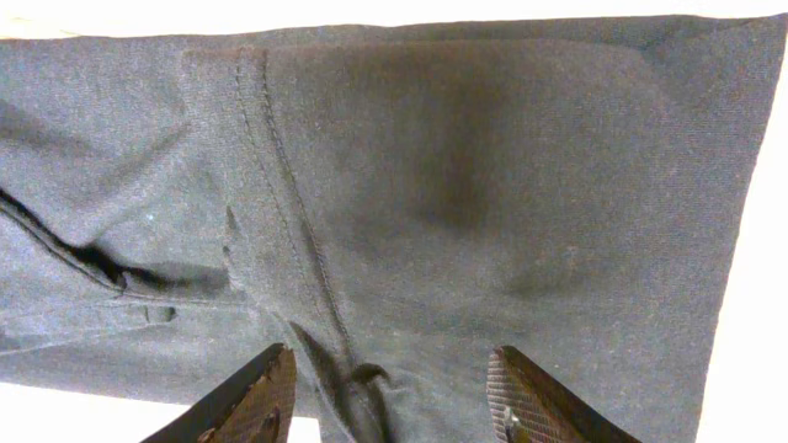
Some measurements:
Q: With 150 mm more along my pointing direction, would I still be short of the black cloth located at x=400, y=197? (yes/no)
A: No
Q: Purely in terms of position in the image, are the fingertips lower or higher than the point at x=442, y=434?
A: Higher
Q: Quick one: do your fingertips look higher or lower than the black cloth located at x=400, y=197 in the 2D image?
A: Lower
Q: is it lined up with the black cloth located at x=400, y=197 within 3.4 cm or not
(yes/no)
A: Yes
